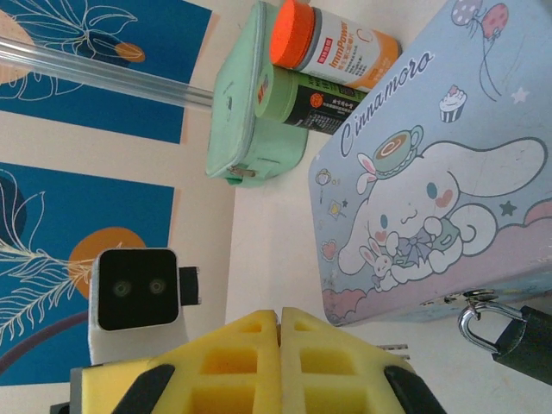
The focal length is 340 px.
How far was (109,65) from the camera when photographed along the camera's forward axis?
2.427 feet

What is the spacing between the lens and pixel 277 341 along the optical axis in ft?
0.241

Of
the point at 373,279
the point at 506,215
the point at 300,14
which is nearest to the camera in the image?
the point at 506,215

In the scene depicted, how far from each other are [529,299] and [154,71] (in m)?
0.793

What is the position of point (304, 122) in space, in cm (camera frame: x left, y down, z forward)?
(-3.0, -7.8, 31.8)

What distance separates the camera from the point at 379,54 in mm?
289

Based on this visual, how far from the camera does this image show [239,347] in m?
0.072

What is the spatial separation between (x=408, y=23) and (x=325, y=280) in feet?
0.784

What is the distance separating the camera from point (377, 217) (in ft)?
0.621

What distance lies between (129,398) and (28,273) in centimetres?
74.8

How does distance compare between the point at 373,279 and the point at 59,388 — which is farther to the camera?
the point at 59,388

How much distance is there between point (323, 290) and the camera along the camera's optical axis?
231mm

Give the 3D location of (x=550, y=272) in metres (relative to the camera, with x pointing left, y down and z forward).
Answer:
(-0.097, 0.023, 0.117)

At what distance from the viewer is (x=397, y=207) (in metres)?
0.176

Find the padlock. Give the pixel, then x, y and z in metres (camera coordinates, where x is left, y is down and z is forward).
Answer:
(517, 334), at (-0.114, 0.060, 0.156)

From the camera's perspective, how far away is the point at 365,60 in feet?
0.943

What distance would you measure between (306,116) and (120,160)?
574 mm

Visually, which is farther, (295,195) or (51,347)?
(51,347)
